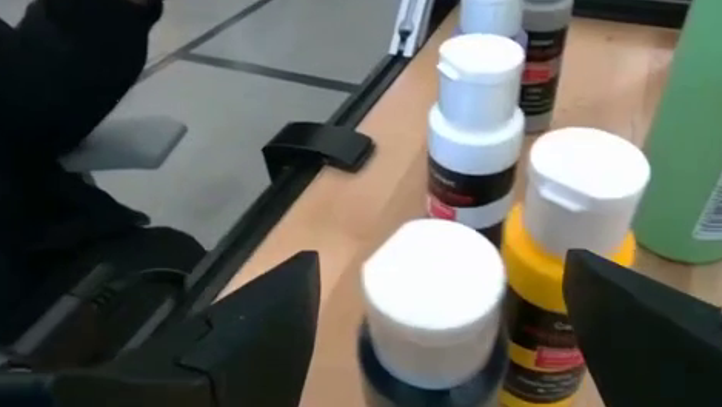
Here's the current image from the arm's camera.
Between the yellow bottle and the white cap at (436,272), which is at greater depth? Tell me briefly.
That's the yellow bottle.
